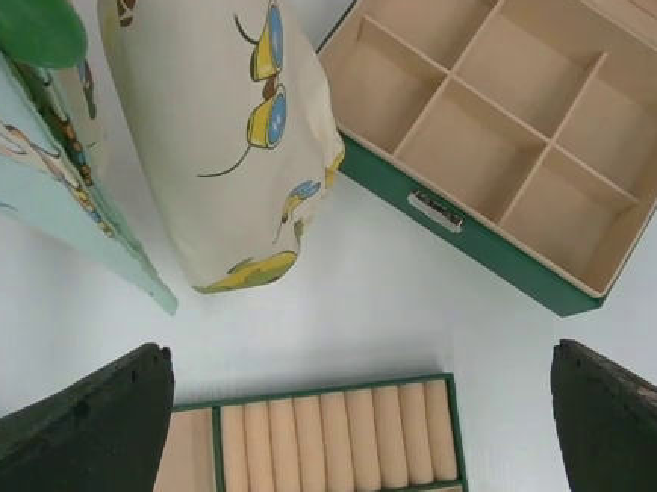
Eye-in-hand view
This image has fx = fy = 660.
What lateral offset separates the green jewelry box seen at (529, 77) from the gripper's fingertips? Roughly is fine. Reply in plain English.

5 inches right to line up with the green jewelry box seen at (529, 77).

How far ahead of the fingertips, along the approach axis, is the green jewelry box seen at (529, 77)? Roughly is fine. Tell me briefly.

Roughly 13 inches.

